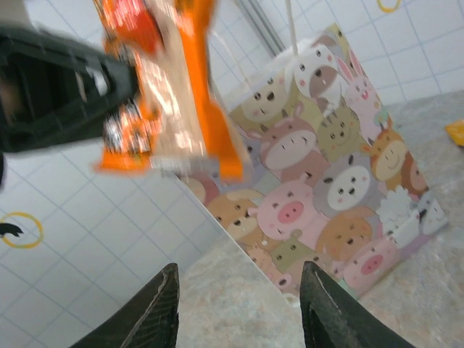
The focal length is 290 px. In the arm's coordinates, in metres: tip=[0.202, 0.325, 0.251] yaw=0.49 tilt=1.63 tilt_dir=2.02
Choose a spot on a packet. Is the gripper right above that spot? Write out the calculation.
Packet: pixel (175, 130)
Where the gripper would land: below the picture
Gap right in the picture ~ 0.005 m
Gap up in the picture ~ 0.036 m
Picture right, in the arm's axes = (cos(yaw), sin(yaw)) = (cos(0.49), sin(0.49)) = (0.882, 0.471)
Picture up, in the arm's axes = (-sin(yaw), cos(yaw)) = (-0.471, 0.882)
Move = gap right * picture right + gap up * picture up = 0.005 * (0.882, 0.471) + 0.036 * (-0.471, 0.882) = (-0.013, 0.034) m
New position = tip + move = (0.202, 0.325) + (-0.013, 0.034) = (0.189, 0.359) m
Distance to move = sqrt((-0.013)**2 + 0.034**2) = 0.036 m
Lined up (within 0.02 m)? 0.036 >= 0.02, so no
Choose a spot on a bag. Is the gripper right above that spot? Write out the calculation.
Bag: pixel (337, 197)
Where the gripper would land: below the picture
Gap right in the picture ~ 0.042 m
Gap up in the picture ~ 0.174 m
Picture right, in the arm's axes = (cos(yaw), sin(yaw)) = (cos(0.49), sin(0.49)) = (0.882, 0.471)
Picture up, in the arm's axes = (-sin(yaw), cos(yaw)) = (-0.471, 0.882)
Move = gap right * picture right + gap up * picture up = 0.042 * (0.882, 0.471) + 0.174 * (-0.471, 0.882) = (-0.045, 0.173) m
New position = tip + move = (0.202, 0.325) + (-0.045, 0.173) = (0.157, 0.498) m
Distance to move = sqrt((-0.045)**2 + 0.173**2) = 0.179 m
Lined up (within 0.02 m)? 0.179 >= 0.02, so no
